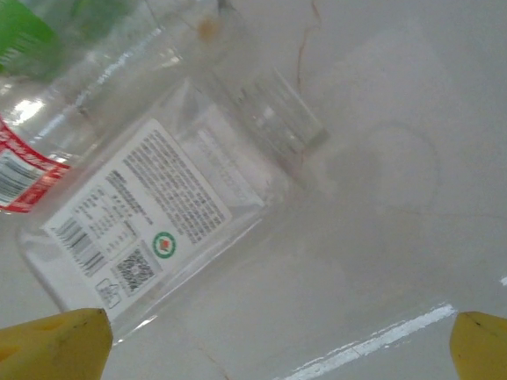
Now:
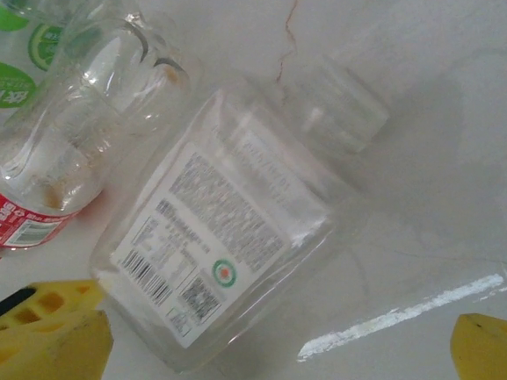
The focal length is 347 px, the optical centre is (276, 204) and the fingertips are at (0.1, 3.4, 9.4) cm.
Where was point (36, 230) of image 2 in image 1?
[12, 173]
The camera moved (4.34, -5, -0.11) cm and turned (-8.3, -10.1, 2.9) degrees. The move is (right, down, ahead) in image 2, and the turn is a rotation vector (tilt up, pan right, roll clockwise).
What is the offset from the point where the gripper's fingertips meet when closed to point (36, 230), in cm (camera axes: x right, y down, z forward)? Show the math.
In image 1: (12, 173)
Lens distortion: small
Without the rotation = (12, 173) rotated by (8.3, 10.1, -2.9) degrees = (92, 138)
Disparity in y = 138 − 230 = -92 px
Pixels from centre = 138 − 204 = -66 px
Depth = (focal length × move down − pixels from centre × move ahead) / disparity = (347 × (-5) − (-66) × (-0.11)) / (-92) = (-1735 − 7.26) / (-92) = -1742.26 / (-92) = 18.9 cm
Right of the camera ≈ -13.2 cm
Down from the camera ≈ 1.4 cm
Offset = (right, down, depth) − fingertips = (-13.2, 1.4, 18.9) − (0.1, 3.4, 9.4) = (-13.3, -2.0, 9.5) cm
Between the fingers? no
